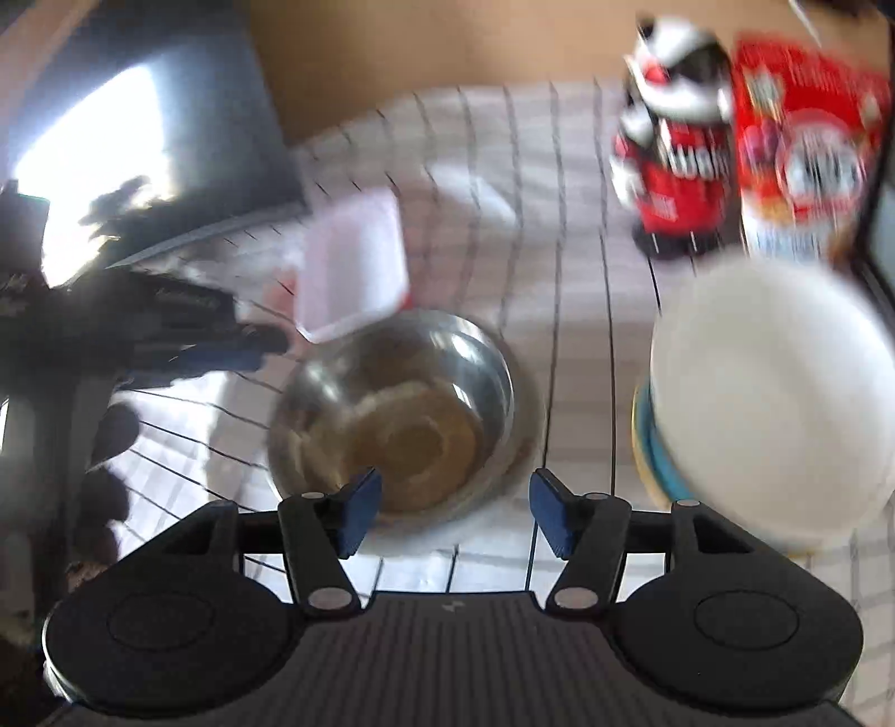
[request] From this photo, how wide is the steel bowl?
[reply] approximately 171 millimeters
